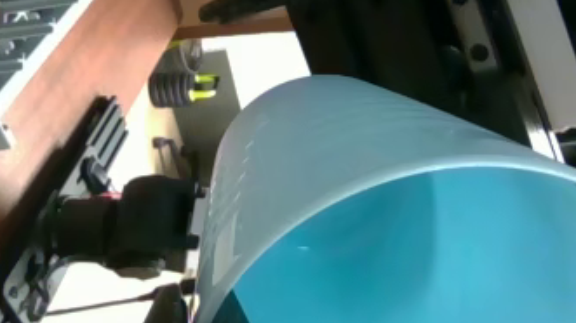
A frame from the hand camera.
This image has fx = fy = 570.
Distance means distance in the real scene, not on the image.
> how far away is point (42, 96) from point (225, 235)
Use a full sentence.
The vector from point (225, 235) to point (42, 96) has a length of 53.0 cm.
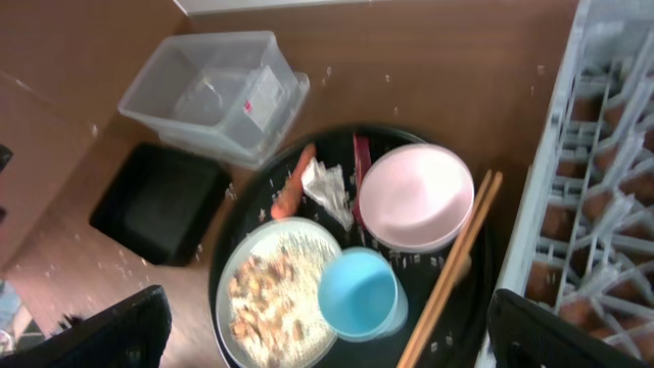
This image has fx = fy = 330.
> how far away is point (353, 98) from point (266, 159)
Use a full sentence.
The vector from point (266, 159) to point (353, 98) has a length of 17.1 cm.
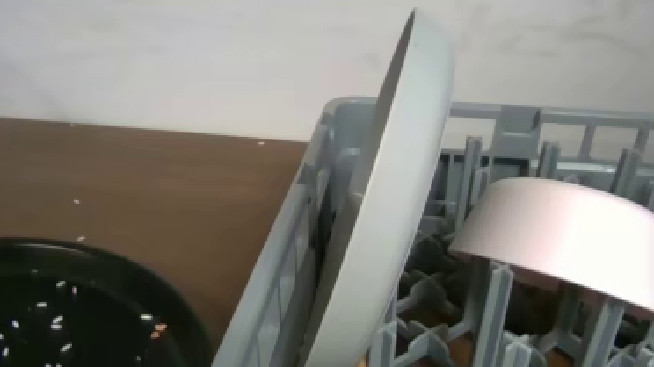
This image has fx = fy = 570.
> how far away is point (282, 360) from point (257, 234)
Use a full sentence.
The vector from point (257, 234) to point (282, 360) has a length of 21.1 cm.
